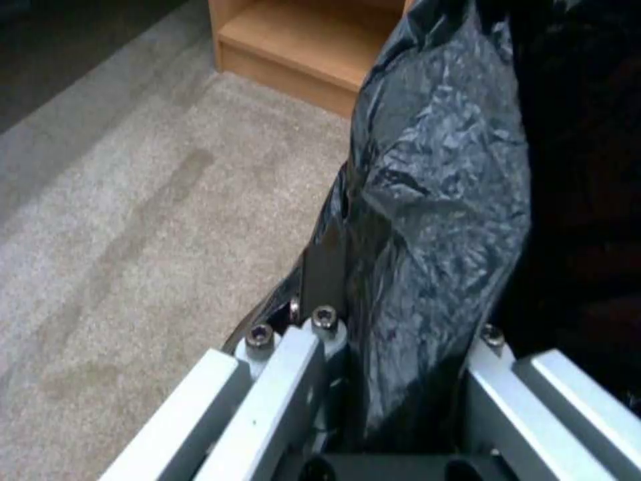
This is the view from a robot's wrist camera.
Query: How far is the surface at (92, 113) away from the surface at (79, 399)?
Result: About 43.4cm.
Query: I want to know how far the surface at (92, 113) is from the camera.
Result: About 61.7cm.
Query: what depth is the surface at (315, 54) at
Result: About 65.7cm.
Query: Is it the case that the surface at (249, 157) lies farther from the camera than the surface at (79, 399)? (yes/no)
Result: Yes.
Query: Check: the surface at (137, 315) nearer than 22cm to camera? (yes/no)
Result: No.
